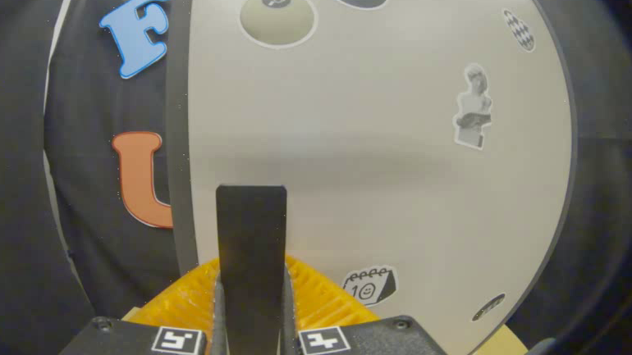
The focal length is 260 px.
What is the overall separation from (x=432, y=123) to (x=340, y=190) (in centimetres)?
8.3

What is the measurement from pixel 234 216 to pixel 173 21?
152 mm

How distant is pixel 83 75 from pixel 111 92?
0.521 ft

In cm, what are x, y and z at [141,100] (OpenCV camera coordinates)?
(-50.1, -25.8, 61.9)

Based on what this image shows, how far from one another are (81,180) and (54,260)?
37.0cm

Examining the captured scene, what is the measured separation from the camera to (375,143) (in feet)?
0.52

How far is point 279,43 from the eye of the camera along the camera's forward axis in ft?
0.47

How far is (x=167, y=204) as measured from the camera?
653 mm

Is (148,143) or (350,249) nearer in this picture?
(350,249)

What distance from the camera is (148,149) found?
63.1 centimetres

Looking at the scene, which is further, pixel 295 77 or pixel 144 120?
pixel 144 120

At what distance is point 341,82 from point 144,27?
0.84m

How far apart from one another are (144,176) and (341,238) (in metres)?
0.69

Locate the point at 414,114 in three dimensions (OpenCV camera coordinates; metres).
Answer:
(0.067, -0.045, 0.161)

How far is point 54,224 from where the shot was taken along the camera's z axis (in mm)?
542

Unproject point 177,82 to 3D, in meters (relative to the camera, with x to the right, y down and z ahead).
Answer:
(-0.082, -0.067, 0.135)

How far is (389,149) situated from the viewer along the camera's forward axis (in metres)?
0.16

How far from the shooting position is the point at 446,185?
0.563 feet

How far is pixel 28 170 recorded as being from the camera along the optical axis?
1.431 ft

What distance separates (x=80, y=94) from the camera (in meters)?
0.56

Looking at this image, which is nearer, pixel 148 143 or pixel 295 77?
pixel 295 77
